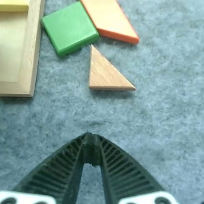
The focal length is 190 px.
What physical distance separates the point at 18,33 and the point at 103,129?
0.106 m

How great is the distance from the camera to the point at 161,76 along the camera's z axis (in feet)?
0.502

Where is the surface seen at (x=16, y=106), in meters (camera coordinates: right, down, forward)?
(-0.067, 0.003, 0.150)

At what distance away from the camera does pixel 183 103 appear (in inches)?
5.83

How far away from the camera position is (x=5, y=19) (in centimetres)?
16.3

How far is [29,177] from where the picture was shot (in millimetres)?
85

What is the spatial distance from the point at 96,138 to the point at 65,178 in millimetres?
37

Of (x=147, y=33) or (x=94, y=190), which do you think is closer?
(x=94, y=190)

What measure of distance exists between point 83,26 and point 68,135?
0.284 feet

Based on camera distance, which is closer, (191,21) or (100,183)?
(100,183)

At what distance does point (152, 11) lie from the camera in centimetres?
16.5

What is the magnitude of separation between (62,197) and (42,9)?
15.0 centimetres

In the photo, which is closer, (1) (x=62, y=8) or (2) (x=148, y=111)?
(2) (x=148, y=111)

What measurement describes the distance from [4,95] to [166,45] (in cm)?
13.6

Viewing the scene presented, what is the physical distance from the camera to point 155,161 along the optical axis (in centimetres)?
14.0

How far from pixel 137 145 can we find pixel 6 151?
98 millimetres

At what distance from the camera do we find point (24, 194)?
74 millimetres

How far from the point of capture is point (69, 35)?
0.152 meters

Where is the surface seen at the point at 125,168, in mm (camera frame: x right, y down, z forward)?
(11, 32, 93)

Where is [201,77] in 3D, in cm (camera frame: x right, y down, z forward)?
(7.9, -1.9, 15.2)

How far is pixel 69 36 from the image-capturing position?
152mm
